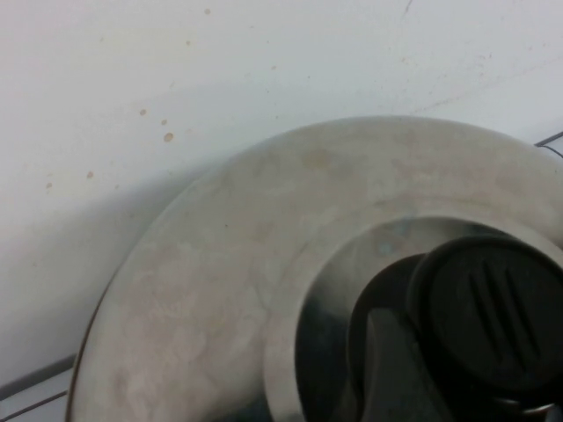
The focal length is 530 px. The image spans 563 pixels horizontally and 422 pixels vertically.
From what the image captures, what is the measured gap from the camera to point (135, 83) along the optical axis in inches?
10.03

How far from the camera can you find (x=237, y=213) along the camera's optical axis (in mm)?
194

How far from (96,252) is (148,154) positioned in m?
0.072

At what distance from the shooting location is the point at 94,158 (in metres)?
0.272

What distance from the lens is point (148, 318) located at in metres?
0.168

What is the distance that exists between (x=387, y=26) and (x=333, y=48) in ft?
0.121

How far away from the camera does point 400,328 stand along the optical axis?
10.0 cm

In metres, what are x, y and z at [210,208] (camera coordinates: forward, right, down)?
(0.197, -0.025, -0.004)

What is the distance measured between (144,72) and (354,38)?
0.406ft

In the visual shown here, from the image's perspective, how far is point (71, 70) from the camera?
0.236 meters

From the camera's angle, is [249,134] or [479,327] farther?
[249,134]

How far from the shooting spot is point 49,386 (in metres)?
0.314

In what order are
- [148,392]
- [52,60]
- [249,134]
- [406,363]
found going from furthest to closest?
[249,134]
[52,60]
[148,392]
[406,363]

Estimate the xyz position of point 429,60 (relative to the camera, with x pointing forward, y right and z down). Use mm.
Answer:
(350, 99, -104)

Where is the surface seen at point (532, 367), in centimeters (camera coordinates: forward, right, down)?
(9.4, 4.5, 2.6)

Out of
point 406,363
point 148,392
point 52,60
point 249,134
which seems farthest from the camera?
point 249,134

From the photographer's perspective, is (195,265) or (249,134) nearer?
(195,265)

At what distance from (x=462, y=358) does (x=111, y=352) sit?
110mm

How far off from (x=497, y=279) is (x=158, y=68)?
7.87 inches

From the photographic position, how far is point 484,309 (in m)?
0.102

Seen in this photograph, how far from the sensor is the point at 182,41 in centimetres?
25.4

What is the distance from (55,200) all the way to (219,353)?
0.529 ft

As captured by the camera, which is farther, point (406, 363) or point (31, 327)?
point (31, 327)
